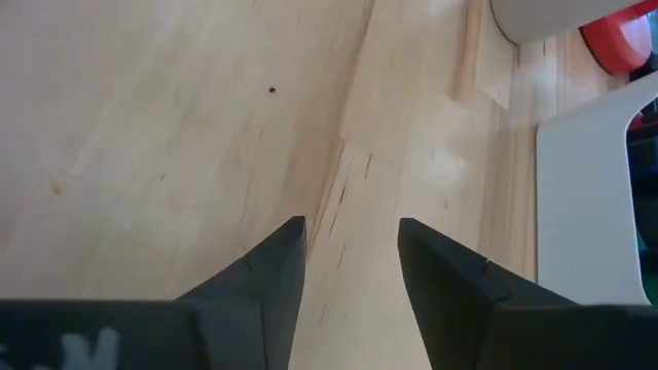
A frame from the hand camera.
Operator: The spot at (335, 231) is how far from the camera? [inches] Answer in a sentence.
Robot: From the lens, the spot at (335, 231) is about 5.9 inches away.
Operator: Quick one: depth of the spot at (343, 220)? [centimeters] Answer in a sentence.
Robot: In camera coordinates, the spot at (343, 220) has a depth of 15.4 centimeters.
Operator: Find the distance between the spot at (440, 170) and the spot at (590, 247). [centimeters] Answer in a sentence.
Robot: Measured point to point, the spot at (440, 170) and the spot at (590, 247) are 11.0 centimeters apart.
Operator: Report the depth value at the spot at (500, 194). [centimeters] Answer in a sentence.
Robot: Measured from the camera, the spot at (500, 194) is 22.5 centimeters away.
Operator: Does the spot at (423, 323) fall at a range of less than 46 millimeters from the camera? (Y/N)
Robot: N
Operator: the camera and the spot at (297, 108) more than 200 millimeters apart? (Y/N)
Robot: N
